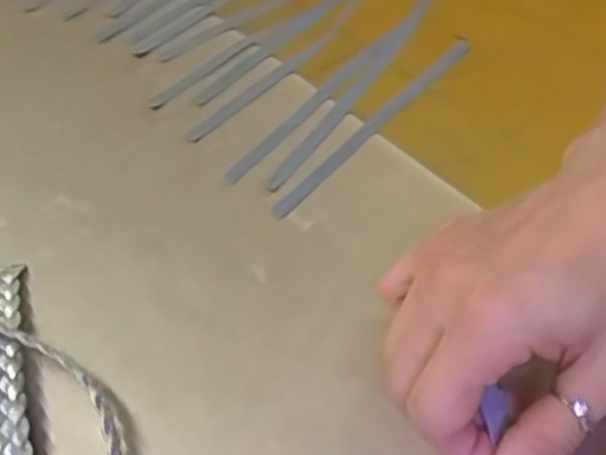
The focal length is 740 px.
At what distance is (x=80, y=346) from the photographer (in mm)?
302

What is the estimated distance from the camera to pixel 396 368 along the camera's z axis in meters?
0.265

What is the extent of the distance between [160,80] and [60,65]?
0.061 m

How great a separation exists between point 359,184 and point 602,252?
0.458ft

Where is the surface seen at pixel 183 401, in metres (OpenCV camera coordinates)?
(-0.043, 0.064, 0.287)

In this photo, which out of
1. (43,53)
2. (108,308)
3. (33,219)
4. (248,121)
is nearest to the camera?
(108,308)

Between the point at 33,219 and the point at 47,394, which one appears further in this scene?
the point at 33,219

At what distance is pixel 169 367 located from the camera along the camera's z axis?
0.974 feet

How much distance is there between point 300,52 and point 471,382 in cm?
24.3

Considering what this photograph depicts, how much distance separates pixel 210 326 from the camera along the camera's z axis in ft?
1.012

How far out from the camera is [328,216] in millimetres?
342

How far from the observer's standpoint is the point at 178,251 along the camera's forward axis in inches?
13.06

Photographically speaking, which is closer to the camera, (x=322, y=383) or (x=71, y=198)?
(x=322, y=383)

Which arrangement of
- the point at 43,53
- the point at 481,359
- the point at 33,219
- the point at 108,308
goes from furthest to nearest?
the point at 43,53 > the point at 33,219 > the point at 108,308 > the point at 481,359

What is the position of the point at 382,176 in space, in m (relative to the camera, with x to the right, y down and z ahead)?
(0.039, -0.025, 0.354)

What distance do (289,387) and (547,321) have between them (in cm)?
10.5

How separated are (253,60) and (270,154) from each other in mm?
73

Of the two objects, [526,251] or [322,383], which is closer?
[526,251]

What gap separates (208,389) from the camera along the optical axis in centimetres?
29.0

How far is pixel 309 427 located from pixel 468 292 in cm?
8.2

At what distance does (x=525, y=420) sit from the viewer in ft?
0.810

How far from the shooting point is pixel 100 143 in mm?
378

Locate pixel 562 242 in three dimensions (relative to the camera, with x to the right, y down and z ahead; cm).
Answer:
(8.5, 0.5, 23.9)
